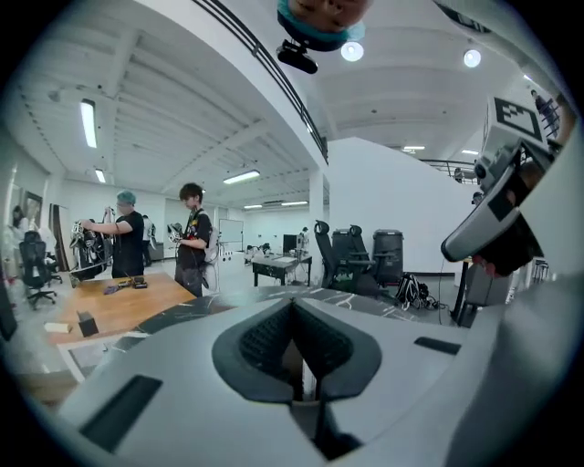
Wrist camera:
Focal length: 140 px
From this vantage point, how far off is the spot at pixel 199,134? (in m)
1.72 m
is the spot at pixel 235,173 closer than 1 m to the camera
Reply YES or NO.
NO
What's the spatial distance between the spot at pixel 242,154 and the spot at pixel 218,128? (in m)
0.82 m
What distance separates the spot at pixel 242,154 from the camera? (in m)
2.50 m
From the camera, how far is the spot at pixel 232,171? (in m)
3.19 m
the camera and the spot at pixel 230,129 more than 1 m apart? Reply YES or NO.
YES
